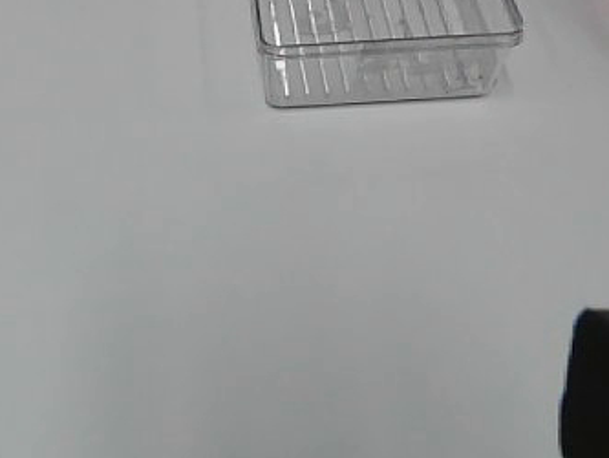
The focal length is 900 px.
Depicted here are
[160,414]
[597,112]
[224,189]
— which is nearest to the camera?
[160,414]

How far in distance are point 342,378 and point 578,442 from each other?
0.888 ft

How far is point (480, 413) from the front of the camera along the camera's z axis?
38.9cm

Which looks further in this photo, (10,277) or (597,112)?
(597,112)

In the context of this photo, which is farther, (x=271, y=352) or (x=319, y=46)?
(x=319, y=46)

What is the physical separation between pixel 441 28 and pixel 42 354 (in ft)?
0.952

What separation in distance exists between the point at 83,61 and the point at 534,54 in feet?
0.831

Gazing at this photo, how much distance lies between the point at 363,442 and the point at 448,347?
0.059 meters

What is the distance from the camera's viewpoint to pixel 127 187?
0.441 metres

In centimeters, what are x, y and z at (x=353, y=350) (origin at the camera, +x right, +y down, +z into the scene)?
(2.1, 5.2, 40.0)

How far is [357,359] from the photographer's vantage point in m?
0.398

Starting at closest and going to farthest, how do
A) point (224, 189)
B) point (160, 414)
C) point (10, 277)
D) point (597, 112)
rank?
point (160, 414) < point (10, 277) < point (224, 189) < point (597, 112)

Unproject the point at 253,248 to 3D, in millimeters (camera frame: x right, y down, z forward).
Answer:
(-24, 9, 426)

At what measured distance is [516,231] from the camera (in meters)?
0.444

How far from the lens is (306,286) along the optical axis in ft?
1.368

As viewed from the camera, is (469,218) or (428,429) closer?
(428,429)

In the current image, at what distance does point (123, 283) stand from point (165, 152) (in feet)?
0.260

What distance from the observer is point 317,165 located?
0.459 m

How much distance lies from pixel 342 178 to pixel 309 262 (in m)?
0.054

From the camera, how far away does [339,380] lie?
391 mm

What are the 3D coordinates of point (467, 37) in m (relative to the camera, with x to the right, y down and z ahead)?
(0.081, -0.096, 0.455)

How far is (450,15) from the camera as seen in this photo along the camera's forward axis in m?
0.530

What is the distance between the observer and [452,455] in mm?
377
